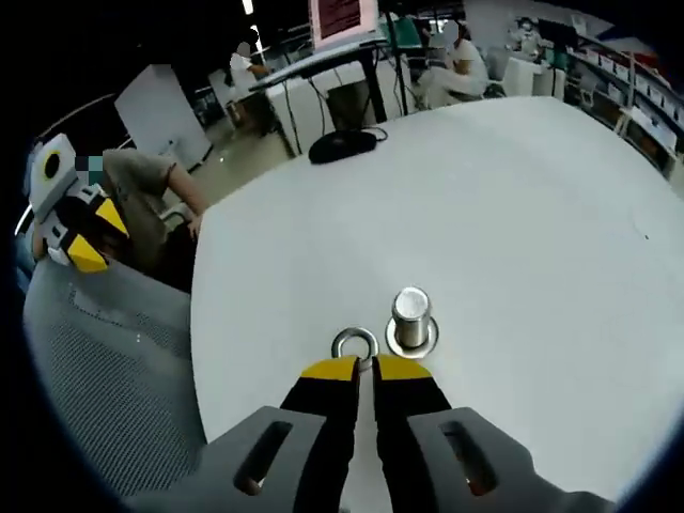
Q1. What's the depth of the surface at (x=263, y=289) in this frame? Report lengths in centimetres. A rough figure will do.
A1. 22 cm

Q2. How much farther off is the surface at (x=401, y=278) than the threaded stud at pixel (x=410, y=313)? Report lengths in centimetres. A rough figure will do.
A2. 9 cm

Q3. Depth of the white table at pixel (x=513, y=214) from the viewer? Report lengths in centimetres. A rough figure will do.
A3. 20 cm

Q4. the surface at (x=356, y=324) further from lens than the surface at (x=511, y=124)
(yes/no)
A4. no

